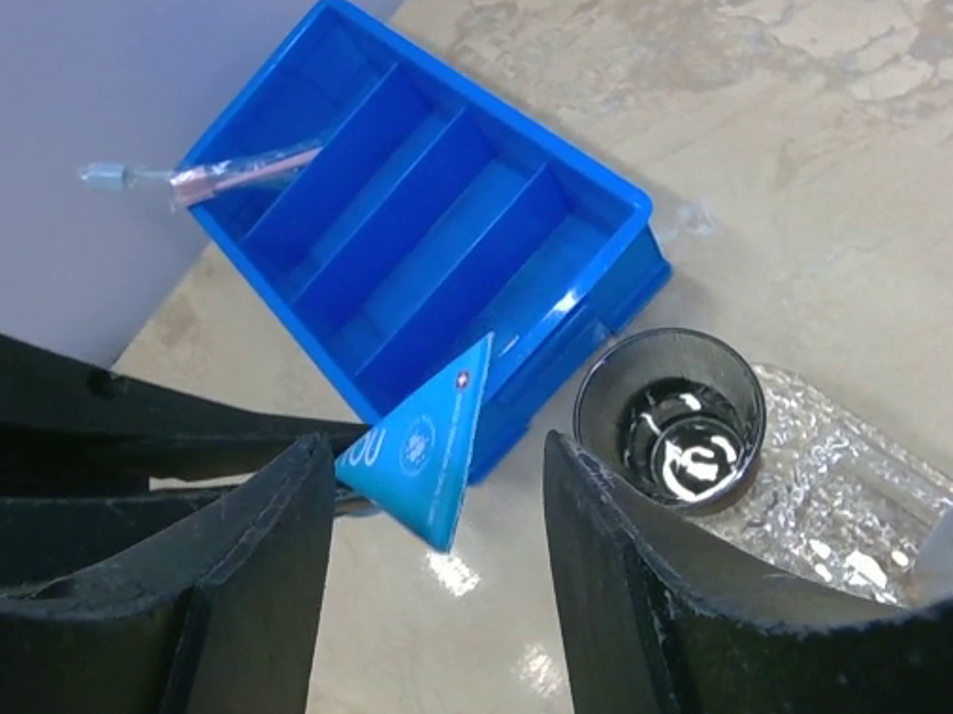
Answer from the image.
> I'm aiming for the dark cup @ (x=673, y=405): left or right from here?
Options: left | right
right
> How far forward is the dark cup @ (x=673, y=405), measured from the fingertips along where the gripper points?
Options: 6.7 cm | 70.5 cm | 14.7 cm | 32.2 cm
14.7 cm
